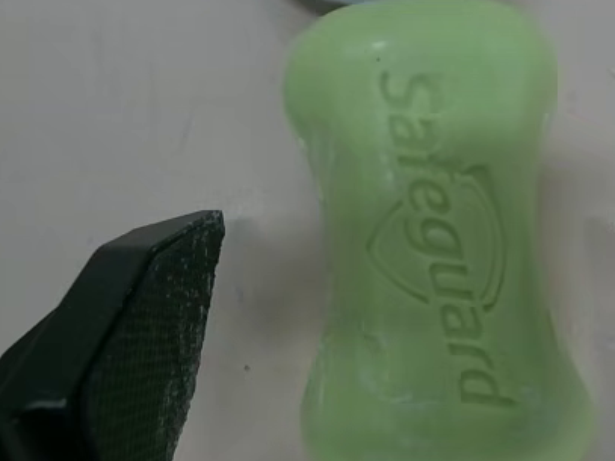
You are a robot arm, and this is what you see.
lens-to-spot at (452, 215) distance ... 8.9 cm
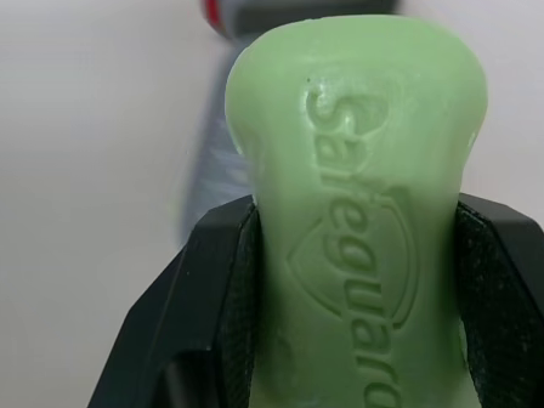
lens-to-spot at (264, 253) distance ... 8.2 cm
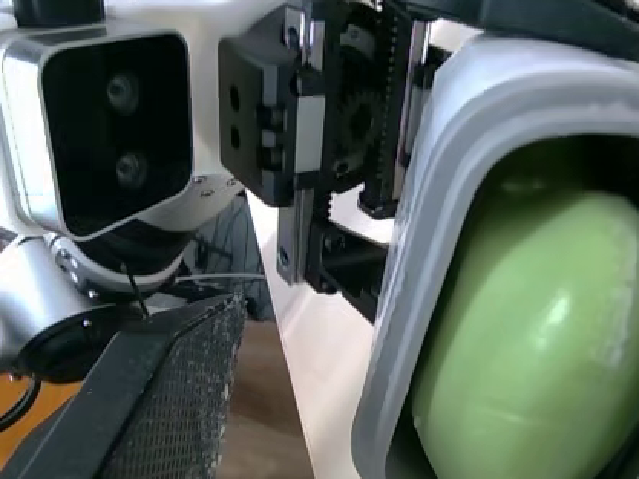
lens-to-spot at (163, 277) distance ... 33.1 cm
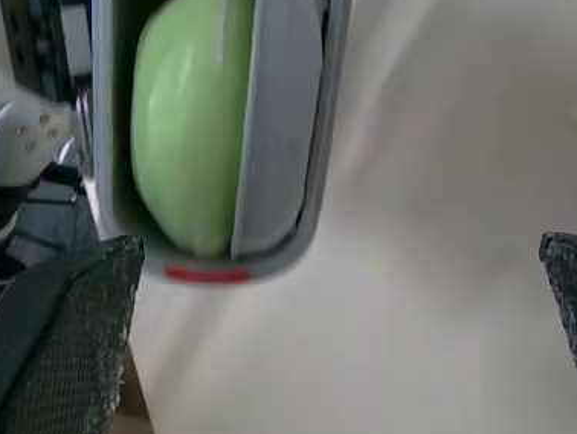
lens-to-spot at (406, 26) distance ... 22.2 cm
